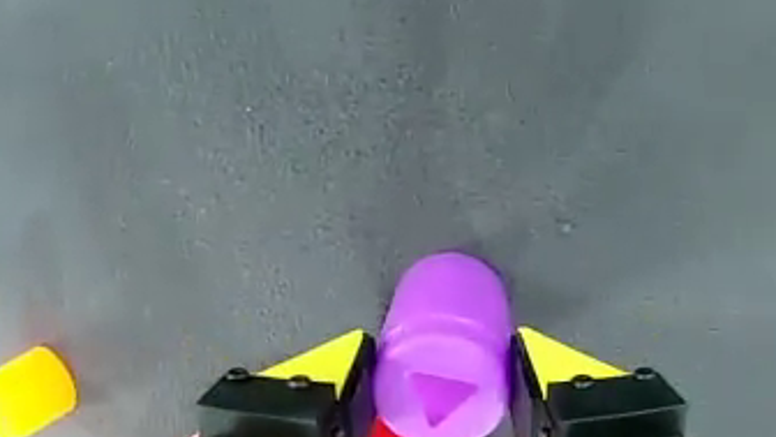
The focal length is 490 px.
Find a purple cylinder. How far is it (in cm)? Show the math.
Pixel: (449, 324)
Edge pixels: (380, 347), (510, 352)
Size in pixels = sqrt((510 - 380)^2 + (352 - 347)^2) = 130 px
True size ≈ 2.6 cm
Distance from the camera = focal length * true size / size in pixels = 490 * 2.6 / 130 = 9.8 cm
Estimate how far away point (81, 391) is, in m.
0.145
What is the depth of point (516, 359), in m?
0.098
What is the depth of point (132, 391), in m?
0.144
